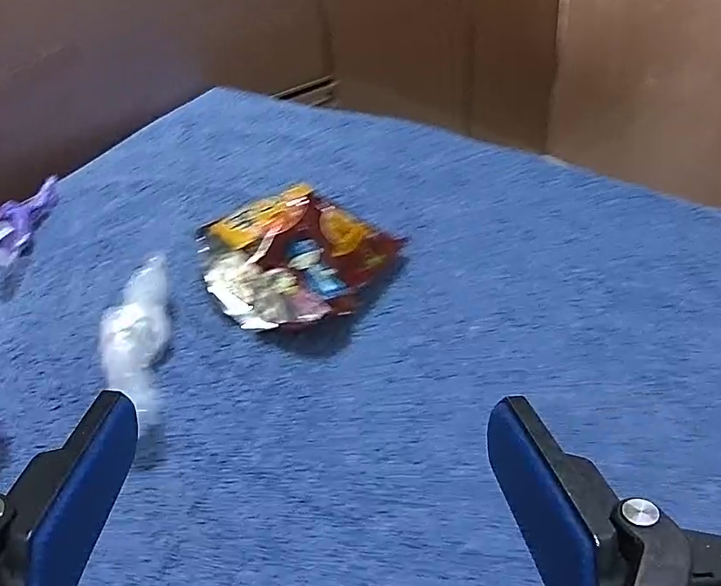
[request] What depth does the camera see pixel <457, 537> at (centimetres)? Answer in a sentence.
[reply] The camera is separated from pixel <457, 537> by 20.1 cm.
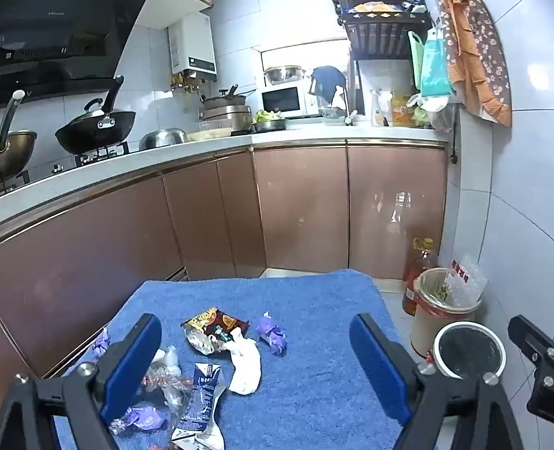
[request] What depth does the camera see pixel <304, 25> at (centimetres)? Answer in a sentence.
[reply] The camera is separated from pixel <304, 25> by 136.5 cm.
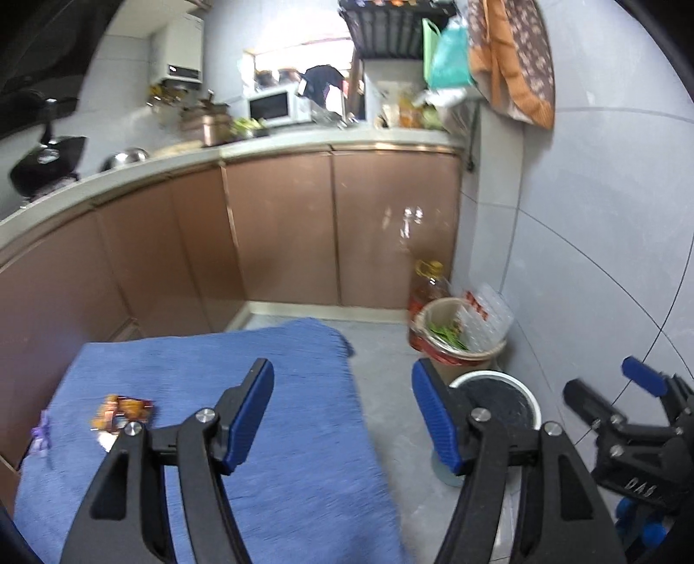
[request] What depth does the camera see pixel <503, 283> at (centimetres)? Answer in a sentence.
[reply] The camera is separated from pixel <503, 283> by 78.6 cm.
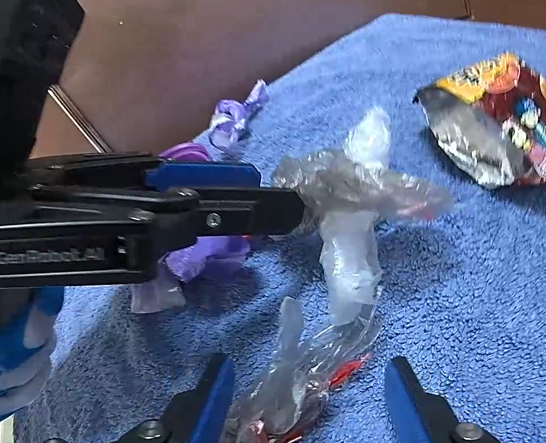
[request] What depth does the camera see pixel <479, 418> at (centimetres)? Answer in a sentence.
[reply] The camera is separated from pixel <479, 418> by 9.0 cm.
